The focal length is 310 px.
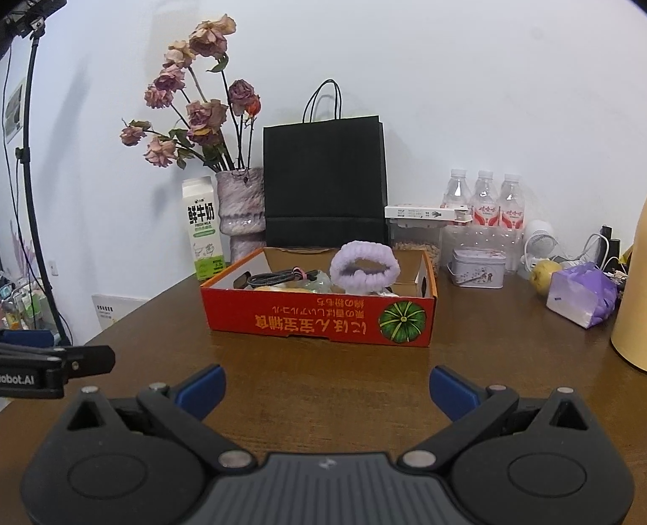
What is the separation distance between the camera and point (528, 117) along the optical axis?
547mm

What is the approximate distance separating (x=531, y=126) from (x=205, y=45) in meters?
0.680

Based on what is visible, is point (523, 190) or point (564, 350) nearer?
point (564, 350)

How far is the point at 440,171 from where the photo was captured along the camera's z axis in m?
0.650

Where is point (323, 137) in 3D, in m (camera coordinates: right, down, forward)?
(0.000, -0.251, 0.595)

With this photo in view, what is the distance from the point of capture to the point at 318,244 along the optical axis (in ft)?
2.147

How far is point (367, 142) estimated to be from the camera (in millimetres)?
562

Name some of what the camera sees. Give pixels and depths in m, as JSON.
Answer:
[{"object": "lavender headband", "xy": [365, 266], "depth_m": 0.454}]

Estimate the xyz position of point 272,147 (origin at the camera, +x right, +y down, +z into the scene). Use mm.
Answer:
(-107, -245, 630)

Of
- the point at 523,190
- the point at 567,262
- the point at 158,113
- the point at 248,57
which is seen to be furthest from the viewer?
the point at 158,113

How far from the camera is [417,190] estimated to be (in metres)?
0.677

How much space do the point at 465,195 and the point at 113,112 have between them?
44.71 inches

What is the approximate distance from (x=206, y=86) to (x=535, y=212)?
2.954ft

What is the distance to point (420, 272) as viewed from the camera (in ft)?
1.836

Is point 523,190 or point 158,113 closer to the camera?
point 523,190

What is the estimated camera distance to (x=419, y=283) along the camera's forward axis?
1.805 feet

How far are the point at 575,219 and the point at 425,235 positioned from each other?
41.4 centimetres

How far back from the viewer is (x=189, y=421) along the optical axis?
64mm
